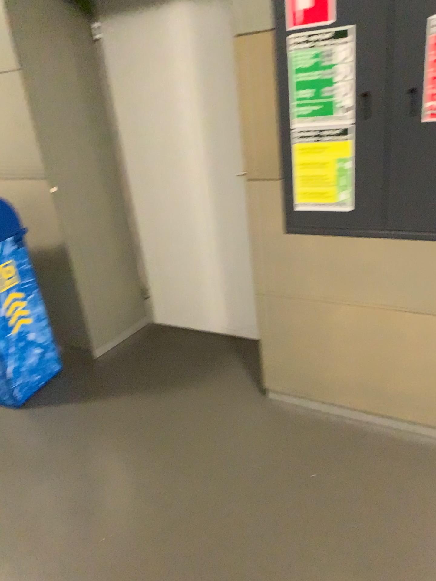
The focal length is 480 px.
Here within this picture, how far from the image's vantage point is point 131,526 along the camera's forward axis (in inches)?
69.4

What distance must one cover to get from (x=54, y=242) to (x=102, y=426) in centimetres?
103

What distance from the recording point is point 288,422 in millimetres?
2176

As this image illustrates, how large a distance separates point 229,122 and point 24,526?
1.98m

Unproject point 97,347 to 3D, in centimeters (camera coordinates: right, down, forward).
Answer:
(-71, 38, 288)

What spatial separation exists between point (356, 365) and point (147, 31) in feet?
6.25

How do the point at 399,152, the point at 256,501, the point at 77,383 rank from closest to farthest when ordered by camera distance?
the point at 399,152
the point at 256,501
the point at 77,383

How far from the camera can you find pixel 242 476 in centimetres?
191

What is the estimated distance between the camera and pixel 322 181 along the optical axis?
178cm

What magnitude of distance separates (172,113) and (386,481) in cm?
199

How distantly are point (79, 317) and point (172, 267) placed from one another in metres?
0.63

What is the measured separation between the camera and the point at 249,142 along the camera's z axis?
206 cm

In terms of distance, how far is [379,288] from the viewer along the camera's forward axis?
1842 millimetres

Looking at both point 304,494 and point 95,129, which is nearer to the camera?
point 304,494

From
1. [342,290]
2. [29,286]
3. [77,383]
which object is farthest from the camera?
[77,383]

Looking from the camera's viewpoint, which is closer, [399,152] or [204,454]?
[399,152]

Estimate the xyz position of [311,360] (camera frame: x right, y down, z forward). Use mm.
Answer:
(419, 342, 2148)

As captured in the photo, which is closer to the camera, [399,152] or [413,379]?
[399,152]

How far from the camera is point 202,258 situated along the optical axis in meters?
2.85

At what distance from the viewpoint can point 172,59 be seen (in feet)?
7.92

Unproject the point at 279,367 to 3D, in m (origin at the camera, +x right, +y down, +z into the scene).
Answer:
(0.29, 0.39, 2.26)

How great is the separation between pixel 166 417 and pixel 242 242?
102 cm

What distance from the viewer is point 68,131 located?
8.00 ft
